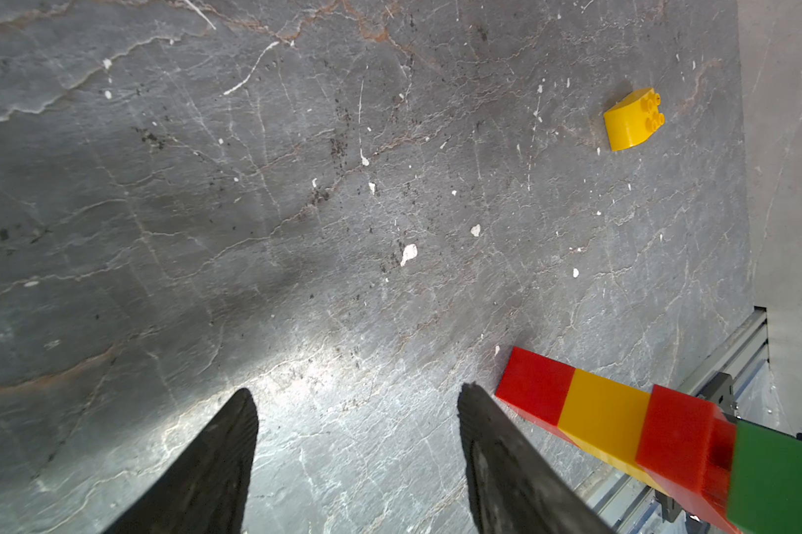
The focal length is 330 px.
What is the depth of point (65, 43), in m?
0.105
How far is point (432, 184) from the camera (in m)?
0.180
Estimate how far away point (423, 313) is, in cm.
17.6
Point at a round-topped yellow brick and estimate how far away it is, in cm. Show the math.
Position in the image: (633, 117)
Endpoints: (628, 94), (641, 143)
Apparent size = √((641 − 628)² + (143 − 94)²) = 51 px
Actual size ≈ 3.9 cm
Distance from the camera = focal length × actual size ÷ apparent size = 330 × 3.9 ÷ 51 = 25.2 cm
